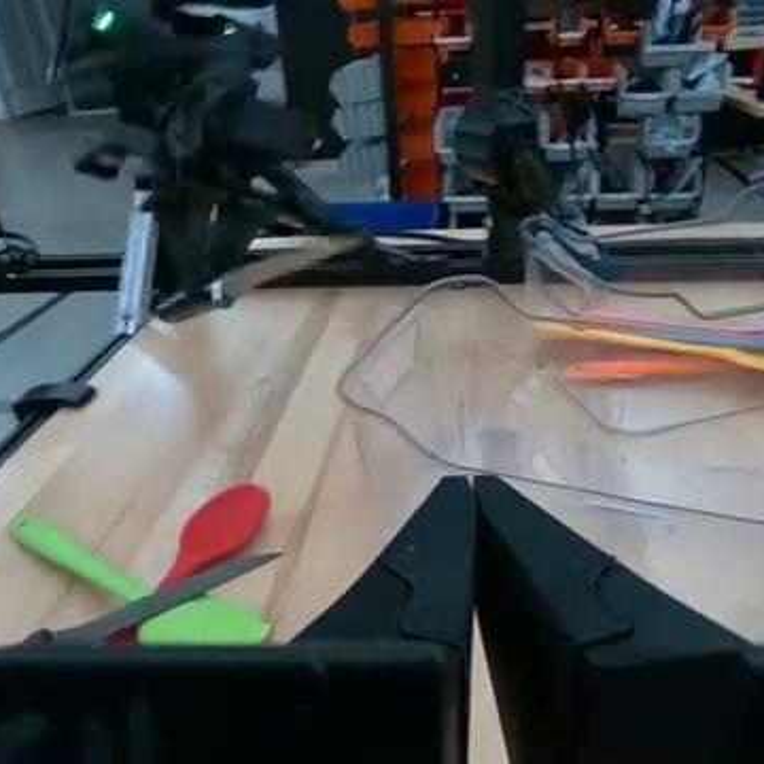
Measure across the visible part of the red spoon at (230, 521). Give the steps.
Physical size ≈ 6.8 cm
Edges: (172, 565), (269, 493)
Apparent size = √((269 - 172)² + (565 - 493)²) = 121 px
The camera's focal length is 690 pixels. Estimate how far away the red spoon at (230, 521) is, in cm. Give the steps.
Depth = focal length · physical size / apparent size = 690 · 6.8 / 121 = 38.8 cm
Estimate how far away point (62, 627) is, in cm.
34.6
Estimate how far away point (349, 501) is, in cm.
42.1
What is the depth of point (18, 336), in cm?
270.3
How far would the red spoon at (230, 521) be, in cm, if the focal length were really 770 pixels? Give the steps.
Depth = focal length · physical size / apparent size = 770 · 6.8 / 121 = 43.3 cm
